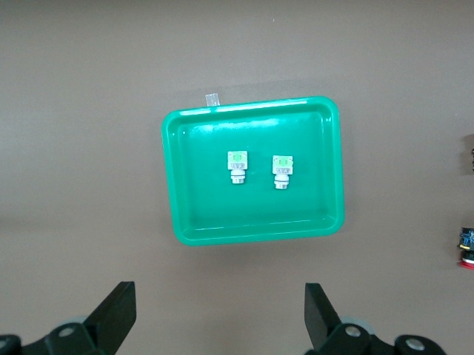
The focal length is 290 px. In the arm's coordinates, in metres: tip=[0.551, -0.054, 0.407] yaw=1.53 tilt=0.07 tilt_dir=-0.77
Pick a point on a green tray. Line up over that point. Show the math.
Green tray: pixel (201, 214)
Going straight down, the gripper lands at: (243, 184)
Offset right in the picture ~ -0.087 m
Offset up in the picture ~ -0.064 m
Picture right, in the arm's axes = (cos(yaw), sin(yaw)) = (cos(1.53), sin(1.53)) = (0.041, 0.999)
Picture up, in the arm's axes = (-sin(yaw), cos(yaw)) = (-0.999, 0.041)
Move = offset right * picture right + offset up * picture up = -0.087 * (0.041, 0.999) + (-0.064) * (-0.999, 0.041) = (0.060, -0.090) m
Goal = tip + move = (0.551, -0.054) + (0.060, -0.090) = (0.611, -0.144) m
Length of the move = sqrt(0.060**2 + (-0.090)**2) = 0.108 m
Lined up already (within 0.02 m)? 0.108 >= 0.02, so no
